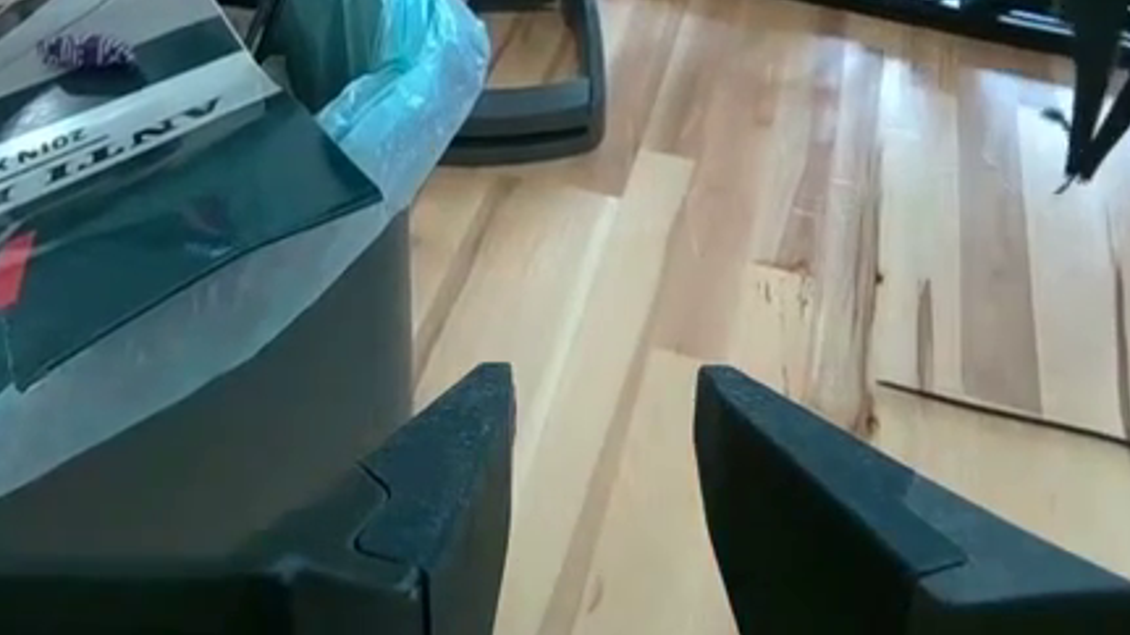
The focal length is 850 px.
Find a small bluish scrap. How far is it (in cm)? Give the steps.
Location: (95, 51)
Opposite edges: (40, 52), (132, 52)
Size in the image = 132 - 40 = 92 px
True size ≈ 2.7 cm
Depth = focal length · true size / size in the image = 850 · 2.7 / 92 = 24.9 cm
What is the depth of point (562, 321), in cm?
50.8
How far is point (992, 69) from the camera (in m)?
0.672
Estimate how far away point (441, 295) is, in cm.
51.9
